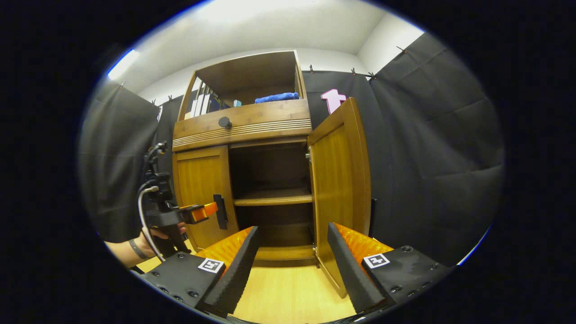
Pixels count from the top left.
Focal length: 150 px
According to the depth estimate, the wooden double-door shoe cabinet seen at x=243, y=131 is 48.4 centimetres from the camera.
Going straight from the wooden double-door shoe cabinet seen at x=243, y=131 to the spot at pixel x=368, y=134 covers 90.6 centimetres.
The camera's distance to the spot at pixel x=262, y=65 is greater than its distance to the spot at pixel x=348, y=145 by 44.2 centimetres.
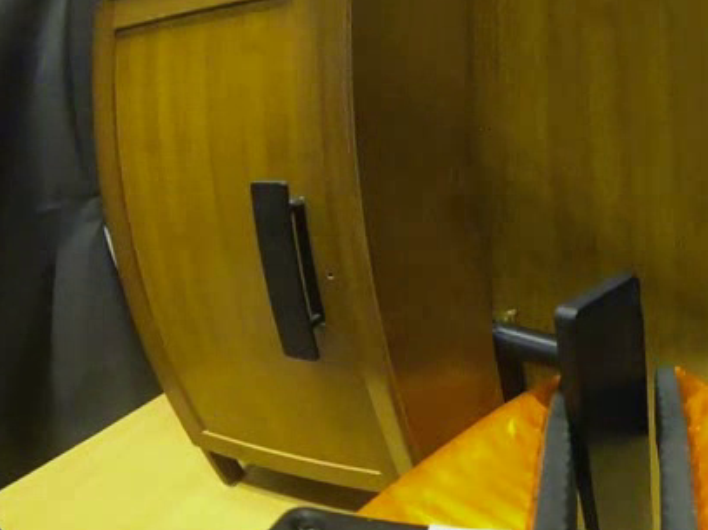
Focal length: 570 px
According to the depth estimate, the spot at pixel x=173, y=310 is 55.0 centimetres from the camera.
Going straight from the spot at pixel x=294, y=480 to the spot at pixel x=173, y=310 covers 30.5 centimetres.
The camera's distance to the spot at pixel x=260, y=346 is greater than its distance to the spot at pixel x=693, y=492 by 43.3 centimetres.
